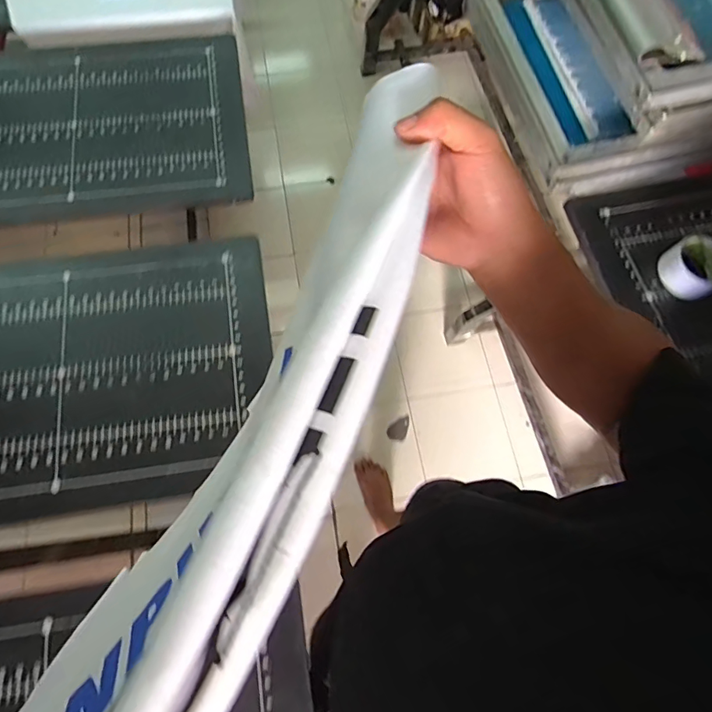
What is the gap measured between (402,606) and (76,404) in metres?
0.52

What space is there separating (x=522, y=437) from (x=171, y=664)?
159.5 cm

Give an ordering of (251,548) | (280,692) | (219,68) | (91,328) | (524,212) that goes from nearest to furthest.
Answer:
(251,548)
(524,212)
(280,692)
(91,328)
(219,68)

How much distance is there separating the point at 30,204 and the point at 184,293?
32.7cm

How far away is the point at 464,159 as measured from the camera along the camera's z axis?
277 millimetres

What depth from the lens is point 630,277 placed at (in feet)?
2.54

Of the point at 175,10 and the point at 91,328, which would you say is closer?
the point at 91,328

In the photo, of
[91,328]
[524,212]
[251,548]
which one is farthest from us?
[91,328]

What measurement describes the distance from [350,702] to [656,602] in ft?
0.93

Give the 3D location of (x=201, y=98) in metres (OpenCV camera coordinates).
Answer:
(-0.300, -0.500, 0.840)

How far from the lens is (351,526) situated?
1471 millimetres

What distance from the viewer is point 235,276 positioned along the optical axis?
28.56 inches

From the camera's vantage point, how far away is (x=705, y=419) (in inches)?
13.45

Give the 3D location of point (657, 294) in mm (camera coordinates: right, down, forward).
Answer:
(479, -101, 762)

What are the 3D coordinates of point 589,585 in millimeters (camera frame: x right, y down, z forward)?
(198, 195, 418)

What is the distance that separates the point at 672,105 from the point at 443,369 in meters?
1.11

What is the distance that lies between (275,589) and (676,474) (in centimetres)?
32.2

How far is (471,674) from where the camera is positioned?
1.444 ft

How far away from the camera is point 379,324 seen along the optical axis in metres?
0.23

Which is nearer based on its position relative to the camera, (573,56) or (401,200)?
(401,200)

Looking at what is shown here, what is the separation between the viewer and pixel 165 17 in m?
0.93

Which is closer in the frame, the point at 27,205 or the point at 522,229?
the point at 522,229

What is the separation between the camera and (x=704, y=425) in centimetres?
34.2
